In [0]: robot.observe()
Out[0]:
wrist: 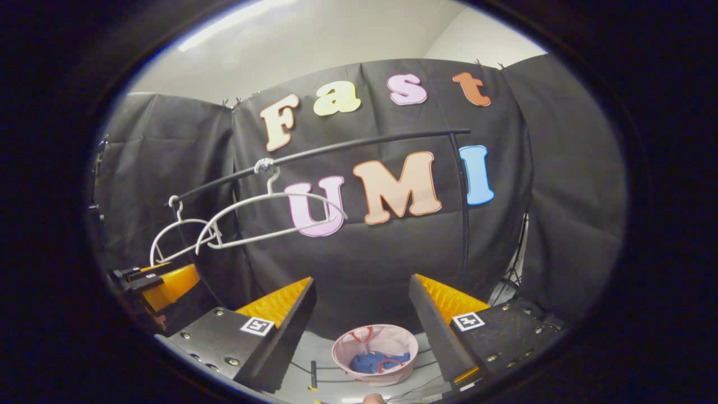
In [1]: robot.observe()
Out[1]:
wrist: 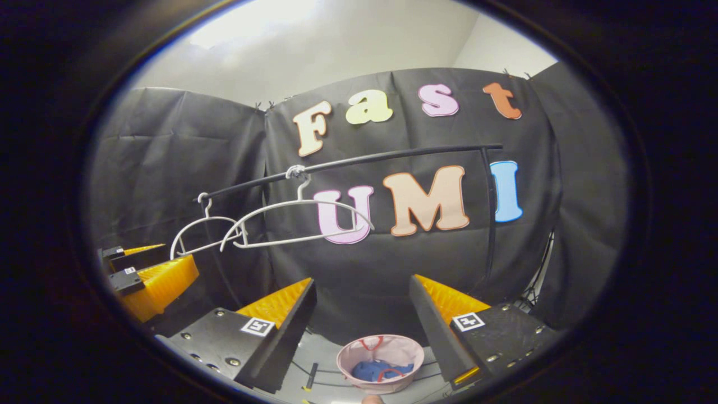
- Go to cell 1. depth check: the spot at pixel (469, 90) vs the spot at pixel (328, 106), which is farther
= spot at pixel (328, 106)
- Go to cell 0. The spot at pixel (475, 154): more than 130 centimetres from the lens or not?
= No.
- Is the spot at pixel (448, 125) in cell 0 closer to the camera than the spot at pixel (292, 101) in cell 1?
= Yes.
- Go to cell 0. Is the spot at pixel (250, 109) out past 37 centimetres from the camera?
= Yes.
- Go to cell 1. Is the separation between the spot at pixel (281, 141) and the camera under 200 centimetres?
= Yes.
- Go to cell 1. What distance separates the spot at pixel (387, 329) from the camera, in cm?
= 80.6
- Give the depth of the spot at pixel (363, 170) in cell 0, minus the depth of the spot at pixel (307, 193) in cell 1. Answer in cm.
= -20.1
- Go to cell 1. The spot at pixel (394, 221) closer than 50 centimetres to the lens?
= No.
